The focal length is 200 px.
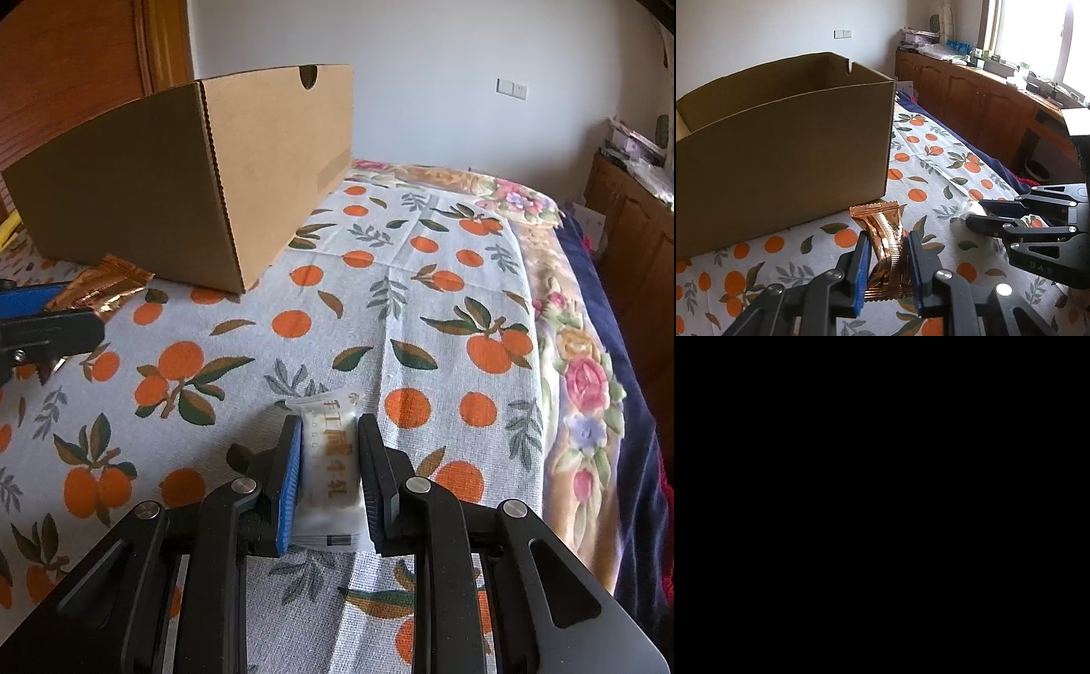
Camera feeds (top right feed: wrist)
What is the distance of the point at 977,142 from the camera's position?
135.4cm

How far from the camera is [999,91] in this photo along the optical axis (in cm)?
103.5

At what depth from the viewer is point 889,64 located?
1.964 m

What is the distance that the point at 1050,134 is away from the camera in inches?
31.48

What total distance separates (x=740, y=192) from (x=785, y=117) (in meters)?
0.069

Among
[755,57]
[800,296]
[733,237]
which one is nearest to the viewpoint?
[800,296]

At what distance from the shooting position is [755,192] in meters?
0.129

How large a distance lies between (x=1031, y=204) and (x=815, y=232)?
0.714 feet

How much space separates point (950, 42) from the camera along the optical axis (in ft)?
5.017

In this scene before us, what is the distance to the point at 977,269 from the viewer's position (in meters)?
0.149

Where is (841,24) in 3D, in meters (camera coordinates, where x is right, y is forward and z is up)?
(-0.398, 1.476, 1.368)

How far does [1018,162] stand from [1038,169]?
200 millimetres

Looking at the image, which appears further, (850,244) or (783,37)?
(783,37)

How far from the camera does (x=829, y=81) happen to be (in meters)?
0.299

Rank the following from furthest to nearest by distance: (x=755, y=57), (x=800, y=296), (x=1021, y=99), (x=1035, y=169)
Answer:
(x=755, y=57), (x=1035, y=169), (x=1021, y=99), (x=800, y=296)

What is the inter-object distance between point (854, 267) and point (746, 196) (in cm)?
10.8

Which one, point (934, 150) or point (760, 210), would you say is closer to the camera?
point (760, 210)

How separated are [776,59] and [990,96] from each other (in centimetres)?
177.4

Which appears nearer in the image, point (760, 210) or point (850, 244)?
point (760, 210)

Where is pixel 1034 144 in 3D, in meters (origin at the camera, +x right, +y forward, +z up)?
(1.093, 1.115, 0.202)

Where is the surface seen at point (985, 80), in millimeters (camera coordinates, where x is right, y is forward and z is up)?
(675, 1103, 605)

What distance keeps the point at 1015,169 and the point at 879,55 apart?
1682mm

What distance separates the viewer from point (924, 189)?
8.90 inches
